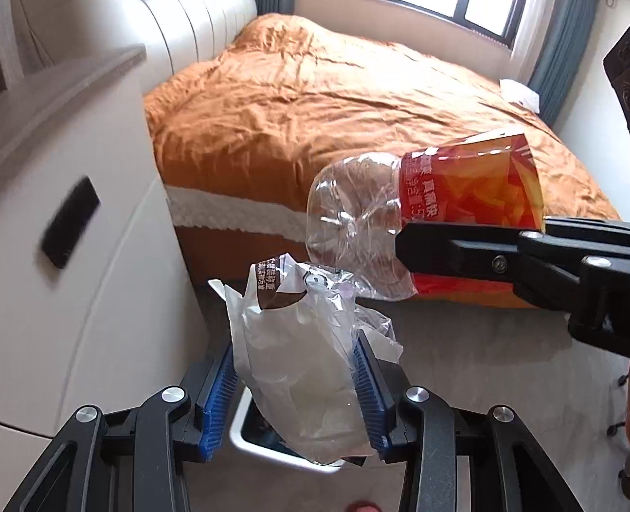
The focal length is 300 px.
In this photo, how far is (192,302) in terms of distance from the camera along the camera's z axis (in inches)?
22.43

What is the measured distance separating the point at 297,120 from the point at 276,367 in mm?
662

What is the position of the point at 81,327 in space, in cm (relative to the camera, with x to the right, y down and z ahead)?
(-19.7, 5.9, 19.2)

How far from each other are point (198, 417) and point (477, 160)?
0.127 m

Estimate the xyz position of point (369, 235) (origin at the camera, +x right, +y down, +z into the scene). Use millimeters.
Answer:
(21, -8, 117)

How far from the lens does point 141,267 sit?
317mm

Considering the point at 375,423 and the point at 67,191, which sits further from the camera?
the point at 67,191

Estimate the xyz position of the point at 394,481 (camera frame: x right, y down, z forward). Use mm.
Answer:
(240, 632, 650)

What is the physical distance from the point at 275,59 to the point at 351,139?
0.620m

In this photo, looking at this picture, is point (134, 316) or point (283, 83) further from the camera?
point (283, 83)

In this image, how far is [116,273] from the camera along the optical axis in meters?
0.253

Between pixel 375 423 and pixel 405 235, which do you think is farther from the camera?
pixel 405 235

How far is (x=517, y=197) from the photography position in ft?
0.310

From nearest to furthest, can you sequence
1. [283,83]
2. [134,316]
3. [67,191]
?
[67,191]
[134,316]
[283,83]

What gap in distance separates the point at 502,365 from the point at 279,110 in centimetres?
113.5

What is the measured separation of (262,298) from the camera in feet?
0.318

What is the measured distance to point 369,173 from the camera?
0.392 feet

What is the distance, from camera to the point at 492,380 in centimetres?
88.1

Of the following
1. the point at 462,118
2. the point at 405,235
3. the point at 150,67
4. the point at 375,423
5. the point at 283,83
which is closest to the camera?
the point at 375,423

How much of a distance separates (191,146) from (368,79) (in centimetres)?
74.6

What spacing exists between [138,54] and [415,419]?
321mm

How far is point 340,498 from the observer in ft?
1.990

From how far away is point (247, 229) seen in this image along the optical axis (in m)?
0.621
